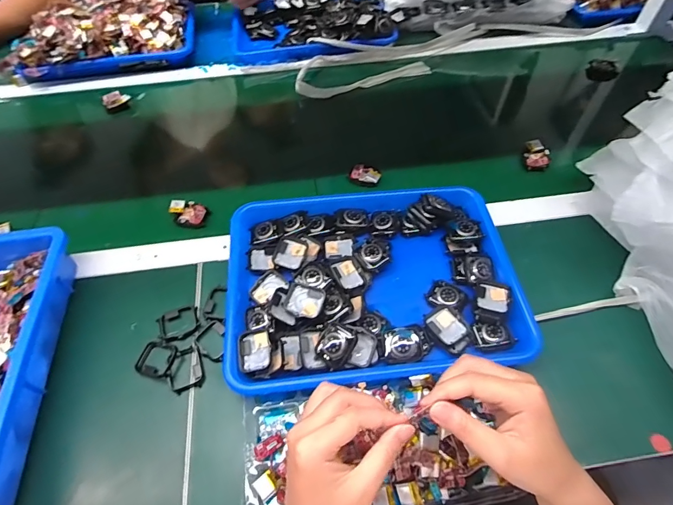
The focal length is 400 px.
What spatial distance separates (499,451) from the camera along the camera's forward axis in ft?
0.93

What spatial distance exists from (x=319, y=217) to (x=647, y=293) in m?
0.38

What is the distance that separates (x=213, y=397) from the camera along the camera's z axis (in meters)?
0.43

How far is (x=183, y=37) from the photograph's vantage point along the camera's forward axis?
2.549 ft

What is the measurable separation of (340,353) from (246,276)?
5.88 inches

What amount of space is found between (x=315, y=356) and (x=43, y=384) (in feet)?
0.96

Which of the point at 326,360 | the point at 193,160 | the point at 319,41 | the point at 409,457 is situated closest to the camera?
the point at 409,457

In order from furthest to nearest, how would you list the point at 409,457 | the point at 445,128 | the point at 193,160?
the point at 445,128, the point at 193,160, the point at 409,457

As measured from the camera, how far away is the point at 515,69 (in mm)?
865

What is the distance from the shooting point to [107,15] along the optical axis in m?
0.77

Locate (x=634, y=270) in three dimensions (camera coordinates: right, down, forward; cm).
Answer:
(35.3, 2.1, 47.5)

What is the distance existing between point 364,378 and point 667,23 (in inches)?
33.97

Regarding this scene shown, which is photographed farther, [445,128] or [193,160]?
[445,128]

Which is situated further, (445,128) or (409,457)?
(445,128)

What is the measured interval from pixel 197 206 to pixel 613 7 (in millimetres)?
847

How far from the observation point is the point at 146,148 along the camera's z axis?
1.49 m

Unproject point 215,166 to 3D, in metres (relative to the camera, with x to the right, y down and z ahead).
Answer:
(-0.503, -0.357, 1.664)

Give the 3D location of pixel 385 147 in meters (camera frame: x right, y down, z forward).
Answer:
(0.227, -0.487, 1.853)

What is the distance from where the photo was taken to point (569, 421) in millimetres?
468

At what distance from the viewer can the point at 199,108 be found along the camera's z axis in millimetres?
1481

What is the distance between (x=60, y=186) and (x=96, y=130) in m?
0.25

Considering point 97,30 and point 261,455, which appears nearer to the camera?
point 261,455

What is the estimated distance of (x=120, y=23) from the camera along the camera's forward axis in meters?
0.77
